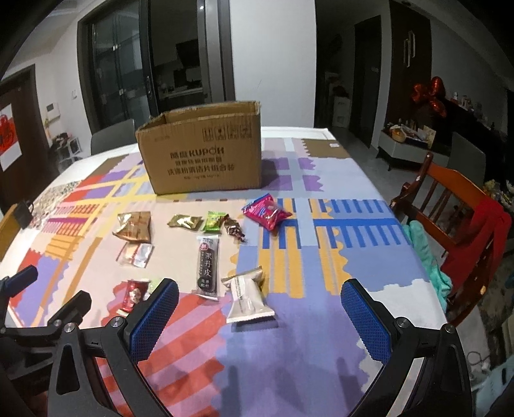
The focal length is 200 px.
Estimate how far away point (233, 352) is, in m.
0.172
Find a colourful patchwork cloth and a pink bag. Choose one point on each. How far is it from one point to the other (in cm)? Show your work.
Colourful patchwork cloth: pixel (321, 257), depth ≈ 26.0 cm
Pink bag: pixel (265, 213), depth ≈ 29.4 cm
Gap across the image ≈ 9.7 cm
Depth gap = 29.4 − 26.0 = 3.4 cm
Straight-line distance = √(gap across the image² + depth gap²) = √(9.7² + 3.4²) = 10.3 cm
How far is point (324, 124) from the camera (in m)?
3.097
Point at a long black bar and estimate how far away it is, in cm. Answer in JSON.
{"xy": [207, 263], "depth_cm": 24.1}
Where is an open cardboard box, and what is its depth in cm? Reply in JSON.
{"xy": [202, 149], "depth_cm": 31.9}
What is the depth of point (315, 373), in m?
0.150
